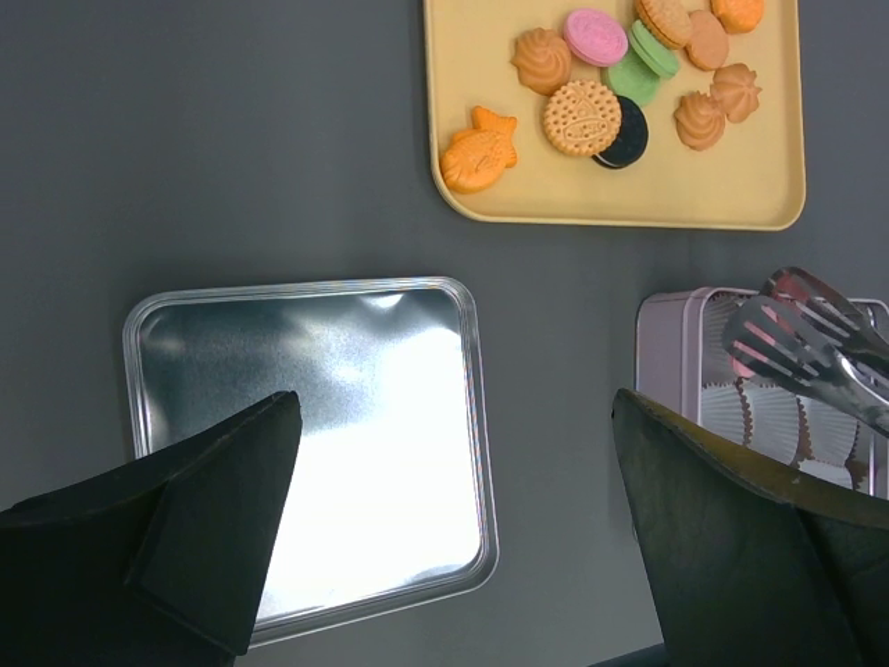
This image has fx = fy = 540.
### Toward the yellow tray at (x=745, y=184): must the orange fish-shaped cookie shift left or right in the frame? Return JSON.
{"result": "right"}

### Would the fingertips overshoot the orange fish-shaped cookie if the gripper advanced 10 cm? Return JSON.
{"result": false}

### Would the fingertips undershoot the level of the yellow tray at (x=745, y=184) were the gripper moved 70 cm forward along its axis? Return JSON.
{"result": false}

